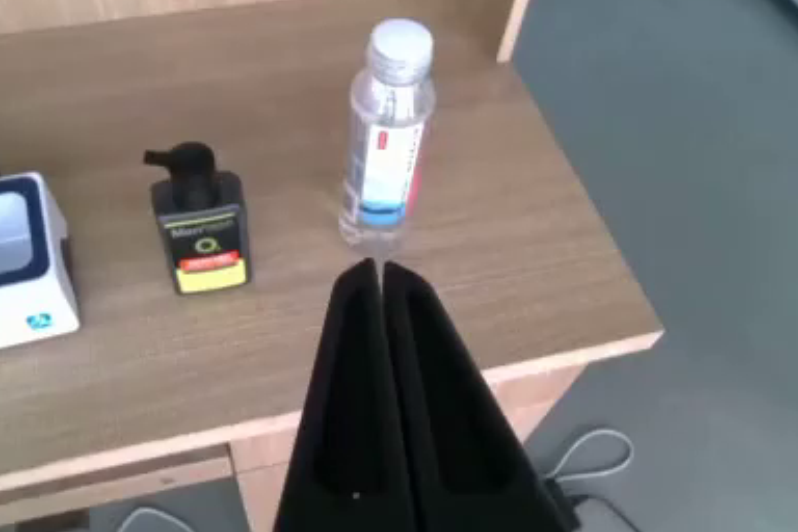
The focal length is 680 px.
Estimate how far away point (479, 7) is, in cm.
73.0
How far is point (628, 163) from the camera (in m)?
1.635
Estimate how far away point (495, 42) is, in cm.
71.4
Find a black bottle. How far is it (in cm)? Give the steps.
Position in the image: (200, 208)
Edge pixels: (158, 225), (244, 207)
Apparent size = √((244 − 158)² + (225 − 207)²) = 88 px
Physical size ≈ 6.1 cm
Distance = focal length × physical size ÷ apparent size = 680 × 6.1 ÷ 88 = 47.1 cm
